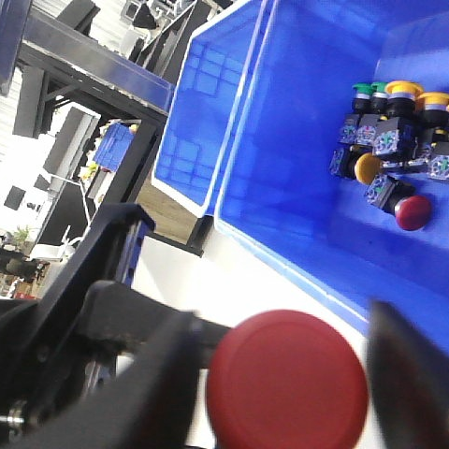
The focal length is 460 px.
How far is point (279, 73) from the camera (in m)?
0.561
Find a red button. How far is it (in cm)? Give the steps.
Location: (287, 379)
Endpoints: (207, 379), (365, 379)
Apparent span = 365 - 207 = 158 px
Physical span ≈ 3.7 cm
Distance from the camera = focal length * physical span / apparent span = 460 * 3.7 / 158 = 10.8 cm
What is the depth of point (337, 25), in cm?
58.1
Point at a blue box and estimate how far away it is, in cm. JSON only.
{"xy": [285, 140], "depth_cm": 58.0}
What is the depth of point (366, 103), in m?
0.572
